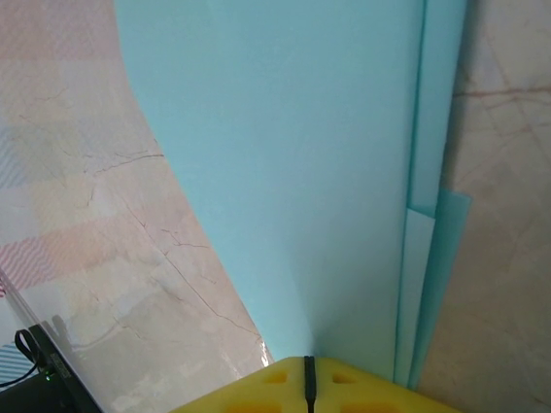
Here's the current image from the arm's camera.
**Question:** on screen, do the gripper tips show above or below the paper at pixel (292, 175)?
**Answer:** The gripper tips appear below the paper at pixel (292, 175) in the picture.

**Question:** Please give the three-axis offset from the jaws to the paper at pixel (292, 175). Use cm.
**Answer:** Should be 0.4 centimetres to the left, 4.9 centimetres up and 0.7 centimetres forward.

